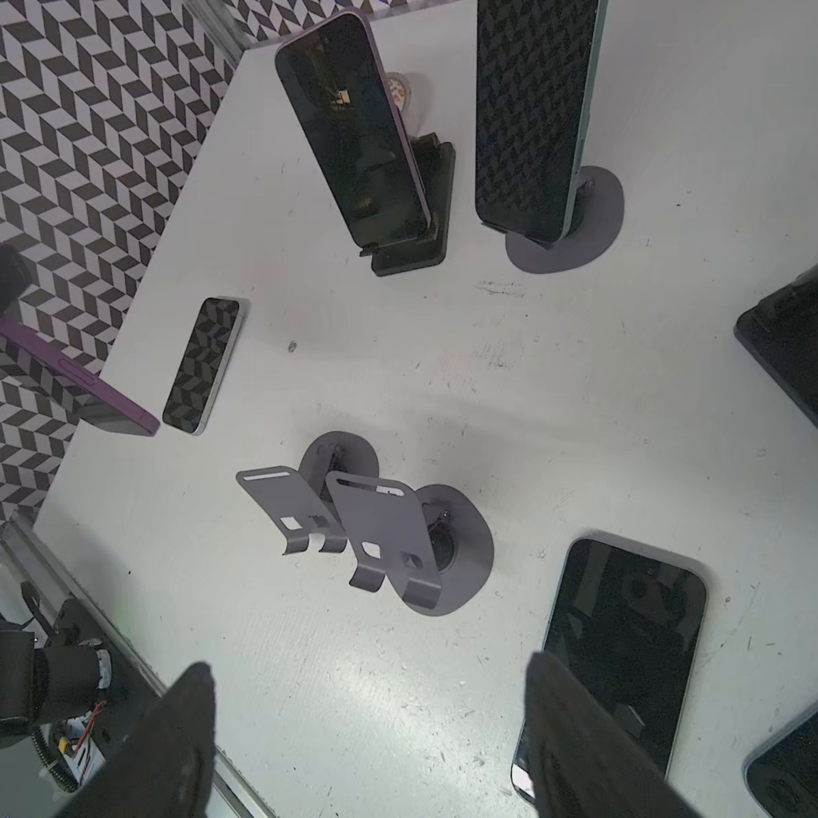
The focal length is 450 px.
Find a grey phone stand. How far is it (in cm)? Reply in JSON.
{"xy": [418, 535], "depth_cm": 24.3}
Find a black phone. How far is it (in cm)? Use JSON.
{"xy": [536, 38], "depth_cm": 23.2}
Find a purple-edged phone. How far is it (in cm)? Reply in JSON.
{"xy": [96, 404], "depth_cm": 21.3}
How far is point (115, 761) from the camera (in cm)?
6.4
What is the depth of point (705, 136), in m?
0.312
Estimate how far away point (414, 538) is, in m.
0.246
